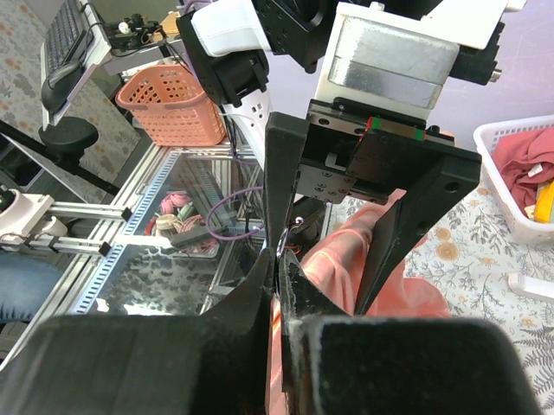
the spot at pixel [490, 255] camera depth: 61.9 cm
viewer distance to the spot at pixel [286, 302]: 8.9 cm
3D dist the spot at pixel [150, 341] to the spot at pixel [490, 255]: 71.4 cm
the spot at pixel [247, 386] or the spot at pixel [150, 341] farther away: the spot at pixel [247, 386]
